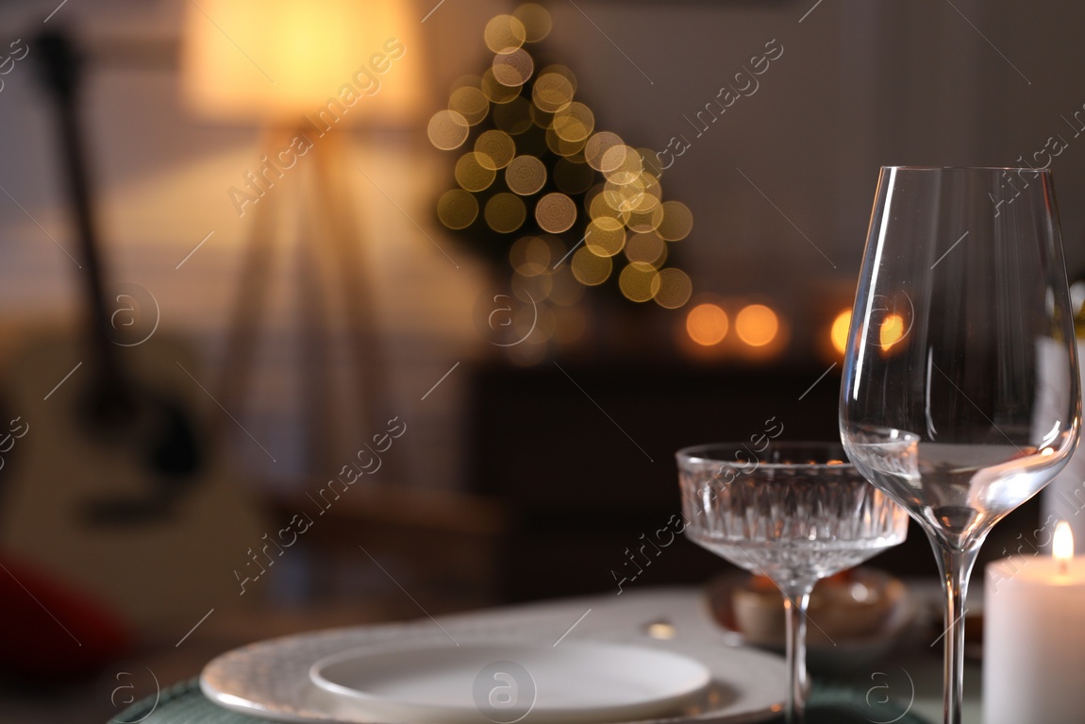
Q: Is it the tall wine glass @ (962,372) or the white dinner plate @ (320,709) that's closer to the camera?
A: The tall wine glass
